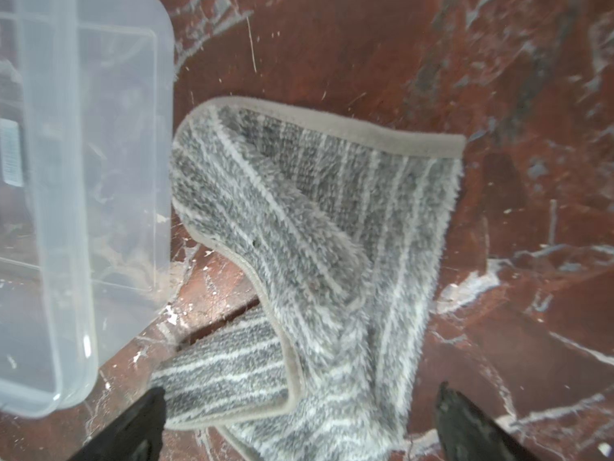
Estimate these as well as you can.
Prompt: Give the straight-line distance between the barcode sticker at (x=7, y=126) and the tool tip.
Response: 0.220 m from the fingertips.

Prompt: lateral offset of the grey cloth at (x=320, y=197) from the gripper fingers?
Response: Probably 0.009 m right.

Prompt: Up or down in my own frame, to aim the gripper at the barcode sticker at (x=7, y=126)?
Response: The gripper should go up.

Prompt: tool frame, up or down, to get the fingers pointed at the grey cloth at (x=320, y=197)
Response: Go up.

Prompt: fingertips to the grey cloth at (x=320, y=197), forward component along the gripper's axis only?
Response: About 0.066 m, forward only.

